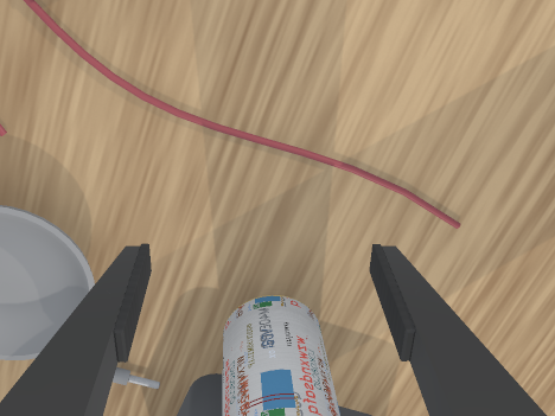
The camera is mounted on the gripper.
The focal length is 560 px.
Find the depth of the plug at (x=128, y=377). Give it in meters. 0.308 m
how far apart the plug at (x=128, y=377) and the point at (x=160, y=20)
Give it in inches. 7.6 in
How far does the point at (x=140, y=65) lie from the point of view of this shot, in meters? 0.237 m
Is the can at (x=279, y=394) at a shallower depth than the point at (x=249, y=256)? Yes
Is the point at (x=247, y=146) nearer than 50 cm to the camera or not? Yes
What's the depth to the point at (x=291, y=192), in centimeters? 27.1 cm
